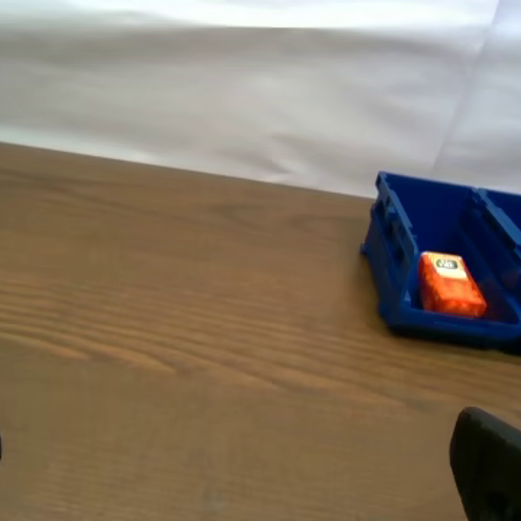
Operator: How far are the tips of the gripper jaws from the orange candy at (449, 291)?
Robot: 0.330m
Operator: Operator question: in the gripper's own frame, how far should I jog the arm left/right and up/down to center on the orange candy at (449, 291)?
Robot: right: 0.168m and down: 0.112m
